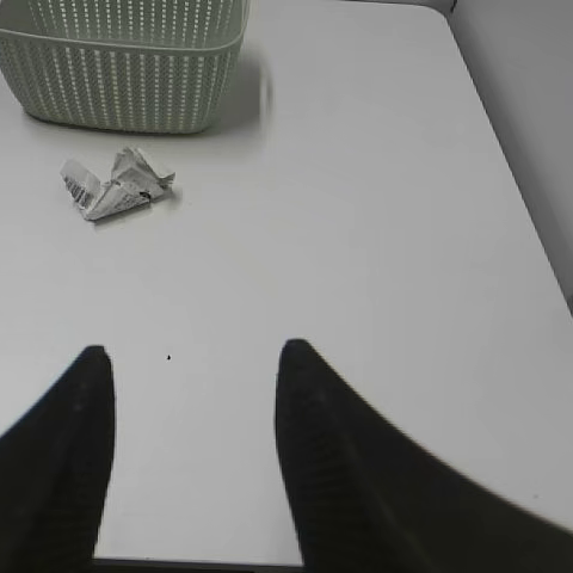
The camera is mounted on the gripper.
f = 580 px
The distance separating the basket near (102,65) from the fingertips is 37.1 cm.
